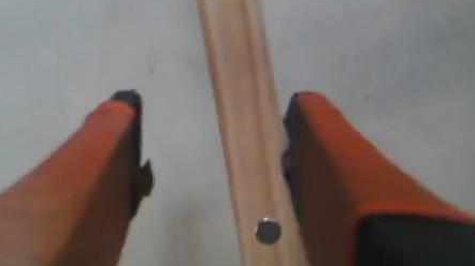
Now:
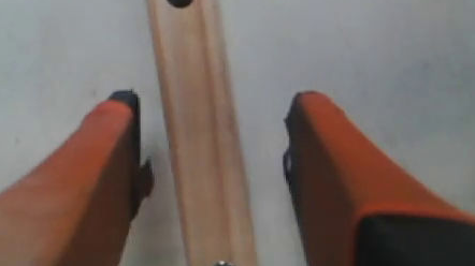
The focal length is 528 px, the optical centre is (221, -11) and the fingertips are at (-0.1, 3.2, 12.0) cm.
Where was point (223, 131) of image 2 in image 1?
[264, 102]
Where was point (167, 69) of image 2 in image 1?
[214, 47]
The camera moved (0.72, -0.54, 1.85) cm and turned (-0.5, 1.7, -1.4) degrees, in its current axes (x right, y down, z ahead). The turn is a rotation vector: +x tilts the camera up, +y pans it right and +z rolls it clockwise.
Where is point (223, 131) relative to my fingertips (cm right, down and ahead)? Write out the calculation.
Same point in image 1: (264, 102)
Lens distortion: small
Corrected for the turn = (264, 102) rotated by (0.5, -1.7, 1.4) degrees = (245, 98)
Disparity in y = 98 − 131 = -33 px
Pixels from centre = 98 − (-11) = 109 px
Depth = (focal length × move down − pixels from centre × move ahead) ÷ disparity = (528 × (-0.54) − 109 × 1.85) ÷ (-33) = (-285.12 − 201.65) ÷ (-33) = -486.77 ÷ (-33) = 14.8 cm
Right of the camera = (x − centre x) × depth ÷ focal length = (223 − 221) × 14.8 ÷ 528 = 0.1 cm
Down from the camera = (y − centre y) × depth ÷ focal length = (131 − (-11)) × 14.8 ÷ 528 = 4.0 cm
Offset = (right, down, depth) − fingertips = (0.1, 4.0, 14.8) − (-0.1, 3.2, 12.0) = (0.2, 0.8, 2.8) cm
Between the fingers? no
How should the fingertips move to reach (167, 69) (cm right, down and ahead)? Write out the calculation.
Same point in image 1: (214, 47)
Lens distortion: small
Corrected for the turn = (214, 47) rotated by (0.5, -1.7, 1.4) degrees = (197, 42)
Disparity in x = 197 − 167 = 30 px
Pixels from centre = 197 − 221 = -24 px
Depth = (focal length × move right − pixels from centre × move ahead) ÷ disparity = (528 × 0.72 − (-24) × 1.85) ÷ 30 = (380.16 − (-44.4)) ÷ 30 = 424.56 ÷ 30 = 14.2 cm
Right of the camera = (x − centre x) × depth ÷ focal length = (167 − 221) × 14.2 ÷ 528 = -1.5 cm
Down from the camera = (y − centre y) × depth ÷ focal length = (69 − (-11)) × 14.2 ÷ 528 = 2.2 cm
Offset = (right, down, depth) − fingertips = (-1.5, 2.2, 14.2) − (-0.1, 3.2, 12.0) = (-1.4, -1.0, 2.2) cm
Between the fingers? no
